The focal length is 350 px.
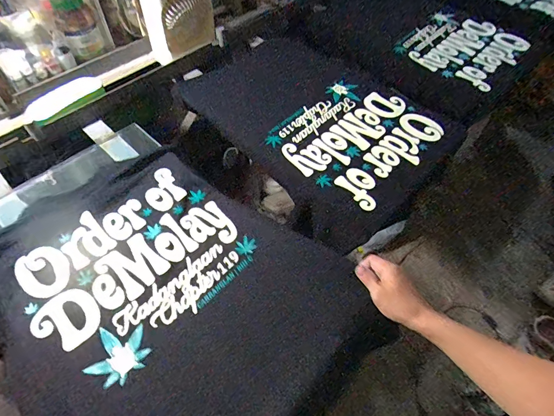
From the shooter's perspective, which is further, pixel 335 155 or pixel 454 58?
pixel 454 58

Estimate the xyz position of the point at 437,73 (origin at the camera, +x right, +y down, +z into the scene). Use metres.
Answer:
(0.458, -0.382, 0.985)

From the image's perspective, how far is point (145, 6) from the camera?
0.886 meters

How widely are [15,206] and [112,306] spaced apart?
0.331 metres

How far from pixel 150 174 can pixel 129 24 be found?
0.523m

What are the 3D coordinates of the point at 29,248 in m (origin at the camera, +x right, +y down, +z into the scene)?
(-0.456, 0.075, 0.637)

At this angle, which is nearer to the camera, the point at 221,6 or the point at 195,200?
the point at 195,200

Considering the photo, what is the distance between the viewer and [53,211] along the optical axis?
27.01 inches

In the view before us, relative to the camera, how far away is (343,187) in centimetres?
72.9

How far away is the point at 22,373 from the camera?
504mm

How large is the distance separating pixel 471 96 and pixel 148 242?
0.922m

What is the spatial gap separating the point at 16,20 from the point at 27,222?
0.590 meters

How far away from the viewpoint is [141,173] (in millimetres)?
750

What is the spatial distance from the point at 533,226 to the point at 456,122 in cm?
63.3

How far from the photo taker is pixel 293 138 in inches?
31.84

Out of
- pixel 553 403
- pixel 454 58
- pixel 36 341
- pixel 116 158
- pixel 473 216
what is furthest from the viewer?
pixel 454 58

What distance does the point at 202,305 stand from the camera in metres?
0.575

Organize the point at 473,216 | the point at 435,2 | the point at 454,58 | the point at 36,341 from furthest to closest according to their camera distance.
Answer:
the point at 435,2 > the point at 454,58 > the point at 473,216 > the point at 36,341

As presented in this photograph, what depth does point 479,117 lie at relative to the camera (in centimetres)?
99.7

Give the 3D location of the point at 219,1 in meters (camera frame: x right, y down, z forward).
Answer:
(-0.174, -0.621, 1.040)

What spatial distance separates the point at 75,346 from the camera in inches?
21.11

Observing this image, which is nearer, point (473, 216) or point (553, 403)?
point (553, 403)

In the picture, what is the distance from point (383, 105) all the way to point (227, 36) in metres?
0.530
